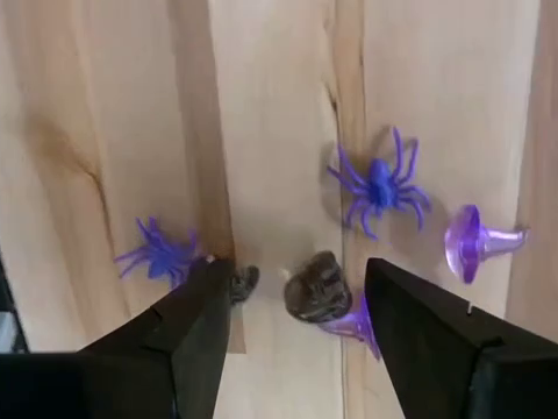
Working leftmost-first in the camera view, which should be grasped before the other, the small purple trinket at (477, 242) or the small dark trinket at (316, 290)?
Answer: The small dark trinket.
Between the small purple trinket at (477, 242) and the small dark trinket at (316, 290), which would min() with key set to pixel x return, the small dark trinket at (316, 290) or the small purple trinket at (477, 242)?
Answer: The small dark trinket.
